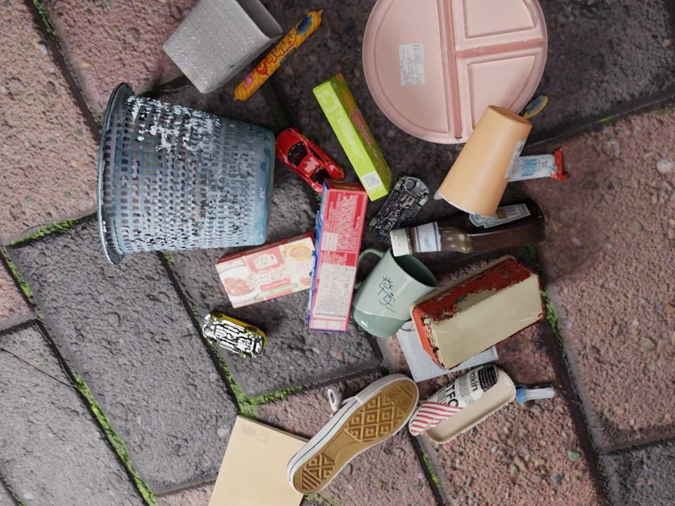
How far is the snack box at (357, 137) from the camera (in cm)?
82.5
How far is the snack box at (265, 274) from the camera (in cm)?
94.2
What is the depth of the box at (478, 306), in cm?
85.6
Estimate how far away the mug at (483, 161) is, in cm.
80.1
